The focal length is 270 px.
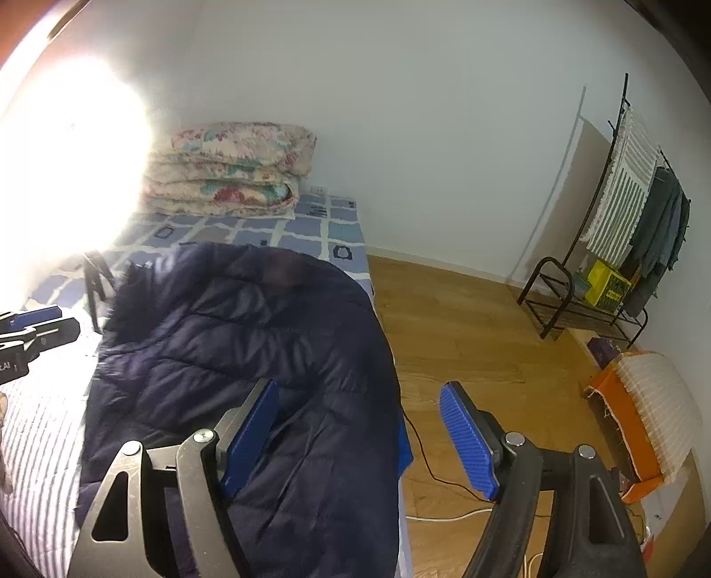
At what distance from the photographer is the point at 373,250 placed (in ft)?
5.030

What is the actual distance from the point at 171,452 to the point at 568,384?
151.0 centimetres

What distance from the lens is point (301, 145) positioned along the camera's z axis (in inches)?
30.85

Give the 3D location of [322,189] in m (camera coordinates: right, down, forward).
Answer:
(-0.155, -0.581, 1.267)

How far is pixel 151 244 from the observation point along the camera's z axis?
61.4 cm

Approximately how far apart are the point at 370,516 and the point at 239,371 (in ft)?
0.513

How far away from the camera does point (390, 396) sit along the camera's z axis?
242 millimetres

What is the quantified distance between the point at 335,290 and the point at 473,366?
895 mm

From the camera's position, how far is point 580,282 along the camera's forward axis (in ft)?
4.085

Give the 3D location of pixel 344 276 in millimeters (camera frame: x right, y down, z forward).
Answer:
(-12, -39, 345)

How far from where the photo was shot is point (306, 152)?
2.619 feet

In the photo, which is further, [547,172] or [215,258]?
[547,172]

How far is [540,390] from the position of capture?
0.960 meters

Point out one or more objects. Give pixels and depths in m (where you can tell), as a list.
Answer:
- large navy puffer jacket [249, 337]: 0.237 m
- blue checked sheet [311, 226]: 0.885 m
- orange box [622, 399]
- clothes rack [570, 287]: 1.122 m
- folded floral quilt [231, 169]: 0.725 m

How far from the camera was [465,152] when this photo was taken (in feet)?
3.919

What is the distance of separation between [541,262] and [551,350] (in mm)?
510

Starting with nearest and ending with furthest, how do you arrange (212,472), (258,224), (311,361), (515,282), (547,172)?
(212,472)
(311,361)
(258,224)
(547,172)
(515,282)

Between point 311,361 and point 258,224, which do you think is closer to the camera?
point 311,361
